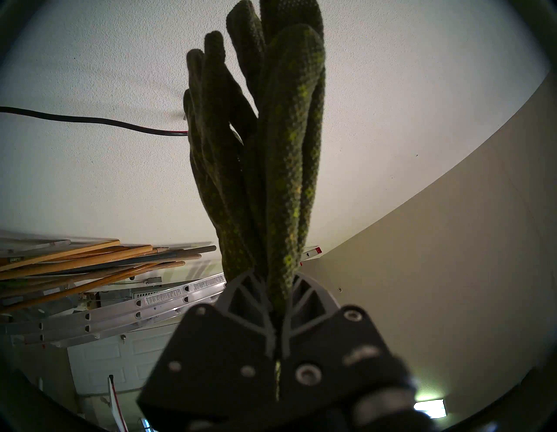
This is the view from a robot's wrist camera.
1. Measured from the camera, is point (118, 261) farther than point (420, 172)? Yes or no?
no
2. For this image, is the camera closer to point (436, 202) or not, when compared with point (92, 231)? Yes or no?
no
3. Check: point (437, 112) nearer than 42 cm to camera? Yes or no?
no
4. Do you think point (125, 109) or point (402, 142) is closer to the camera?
point (125, 109)
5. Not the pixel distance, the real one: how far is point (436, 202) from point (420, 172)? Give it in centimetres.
46.0 cm
